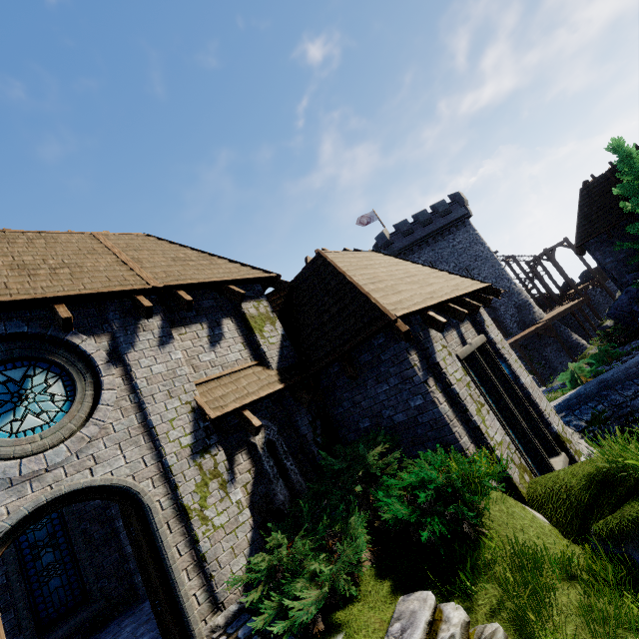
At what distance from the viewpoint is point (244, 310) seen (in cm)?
831

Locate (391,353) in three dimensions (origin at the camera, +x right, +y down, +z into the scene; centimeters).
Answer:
(156, 74, 689)

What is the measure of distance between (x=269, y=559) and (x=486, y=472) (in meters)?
3.62

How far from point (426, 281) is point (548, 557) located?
6840mm

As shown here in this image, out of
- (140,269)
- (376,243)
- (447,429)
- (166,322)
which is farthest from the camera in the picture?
(376,243)

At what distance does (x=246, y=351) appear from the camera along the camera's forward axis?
795 centimetres

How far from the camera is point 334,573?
13.8ft

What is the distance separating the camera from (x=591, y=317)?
3669cm

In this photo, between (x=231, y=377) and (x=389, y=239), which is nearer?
(x=231, y=377)

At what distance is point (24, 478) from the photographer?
4500 mm

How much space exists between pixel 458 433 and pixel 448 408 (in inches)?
19.7

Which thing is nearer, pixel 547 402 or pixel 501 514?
pixel 501 514

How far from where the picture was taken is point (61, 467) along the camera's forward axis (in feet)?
15.7

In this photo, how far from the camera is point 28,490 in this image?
4465 millimetres

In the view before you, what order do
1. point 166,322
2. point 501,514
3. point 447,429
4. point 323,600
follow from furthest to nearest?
1. point 166,322
2. point 447,429
3. point 501,514
4. point 323,600

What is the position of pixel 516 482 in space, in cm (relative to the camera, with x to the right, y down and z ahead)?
(390, 323, 632)

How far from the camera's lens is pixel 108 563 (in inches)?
337

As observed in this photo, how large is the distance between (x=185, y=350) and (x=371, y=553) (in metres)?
5.17

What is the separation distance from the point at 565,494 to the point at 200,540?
6405mm

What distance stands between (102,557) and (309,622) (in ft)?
25.3

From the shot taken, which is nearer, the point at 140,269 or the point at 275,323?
the point at 140,269

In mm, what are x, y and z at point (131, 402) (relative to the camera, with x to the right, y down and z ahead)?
(-3403, 1508, 5777)

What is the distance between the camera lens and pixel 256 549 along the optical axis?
5.69 metres
